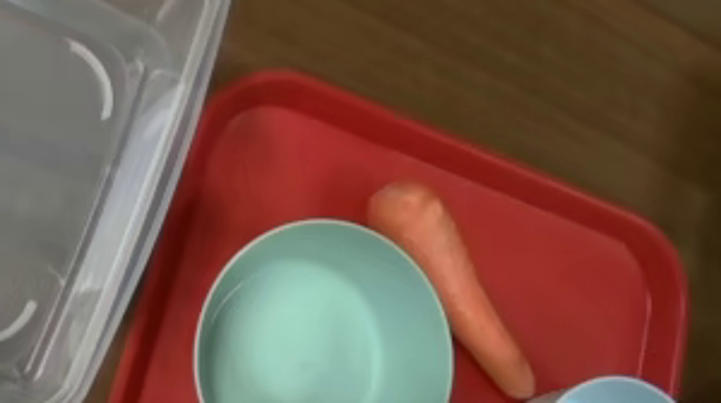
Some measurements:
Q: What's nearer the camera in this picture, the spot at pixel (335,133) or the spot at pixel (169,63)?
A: The spot at pixel (169,63)
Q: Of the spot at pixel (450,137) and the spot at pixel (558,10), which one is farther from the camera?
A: The spot at pixel (558,10)
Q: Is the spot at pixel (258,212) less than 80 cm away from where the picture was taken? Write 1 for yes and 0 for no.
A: 1
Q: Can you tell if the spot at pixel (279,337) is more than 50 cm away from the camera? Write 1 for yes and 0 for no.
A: 0
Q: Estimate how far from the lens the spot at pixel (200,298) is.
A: Approx. 35.7 cm
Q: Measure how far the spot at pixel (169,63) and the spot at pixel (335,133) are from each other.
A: Approx. 9.7 cm
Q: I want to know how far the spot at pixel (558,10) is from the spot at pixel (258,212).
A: Approx. 23.2 cm
